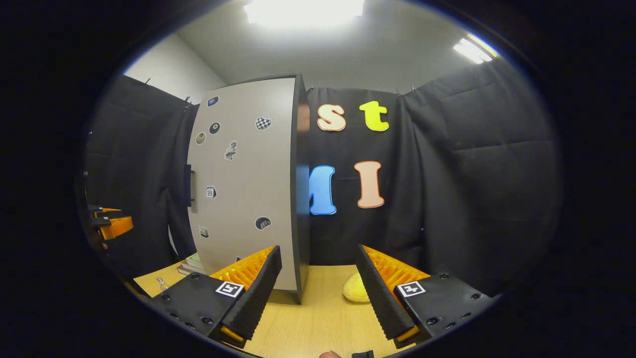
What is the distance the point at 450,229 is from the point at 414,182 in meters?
0.436

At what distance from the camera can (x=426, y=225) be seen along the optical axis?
2.619 feet

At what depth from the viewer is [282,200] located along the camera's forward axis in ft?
1.366

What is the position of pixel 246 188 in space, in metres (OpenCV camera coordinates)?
(-0.201, 0.017, 0.408)

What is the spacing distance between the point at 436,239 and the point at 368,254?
912 millimetres

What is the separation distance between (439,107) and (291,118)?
0.983 m

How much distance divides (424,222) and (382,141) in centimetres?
68.5

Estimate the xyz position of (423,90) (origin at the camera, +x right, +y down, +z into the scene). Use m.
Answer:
(0.805, -0.811, 0.826)

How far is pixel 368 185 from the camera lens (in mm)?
977

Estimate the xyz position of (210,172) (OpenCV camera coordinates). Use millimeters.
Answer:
(-326, -35, 399)

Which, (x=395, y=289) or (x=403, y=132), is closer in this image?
(x=395, y=289)

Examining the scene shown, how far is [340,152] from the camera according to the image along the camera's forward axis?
1020 millimetres

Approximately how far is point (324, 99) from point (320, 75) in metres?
0.444

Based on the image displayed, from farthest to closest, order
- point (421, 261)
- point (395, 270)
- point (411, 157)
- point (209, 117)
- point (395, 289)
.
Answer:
point (411, 157), point (421, 261), point (209, 117), point (395, 270), point (395, 289)

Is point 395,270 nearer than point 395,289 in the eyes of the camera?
No

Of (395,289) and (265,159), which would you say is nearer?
(395,289)

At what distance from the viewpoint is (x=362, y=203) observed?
964 millimetres

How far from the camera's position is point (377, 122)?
105.7cm

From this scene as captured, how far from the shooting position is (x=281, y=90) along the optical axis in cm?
42.5

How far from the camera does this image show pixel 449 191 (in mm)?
676

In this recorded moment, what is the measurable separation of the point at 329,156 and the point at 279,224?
0.704 metres

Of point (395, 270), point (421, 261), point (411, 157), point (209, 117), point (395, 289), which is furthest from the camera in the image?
point (411, 157)

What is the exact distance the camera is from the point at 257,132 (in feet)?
1.358
